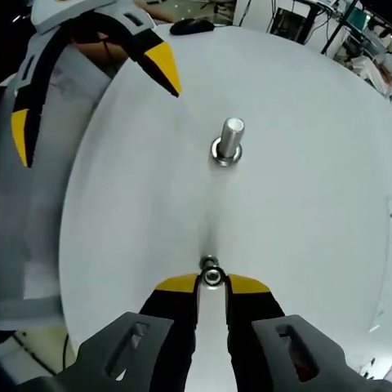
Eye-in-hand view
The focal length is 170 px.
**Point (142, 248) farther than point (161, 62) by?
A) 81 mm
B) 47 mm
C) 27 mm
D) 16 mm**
A) 81 mm

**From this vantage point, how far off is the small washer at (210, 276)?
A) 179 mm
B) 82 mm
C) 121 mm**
C) 121 mm

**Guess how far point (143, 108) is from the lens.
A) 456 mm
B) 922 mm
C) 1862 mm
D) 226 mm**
D) 226 mm

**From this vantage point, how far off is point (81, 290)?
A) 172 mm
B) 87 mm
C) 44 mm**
A) 172 mm

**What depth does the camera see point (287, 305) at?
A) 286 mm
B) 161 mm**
B) 161 mm

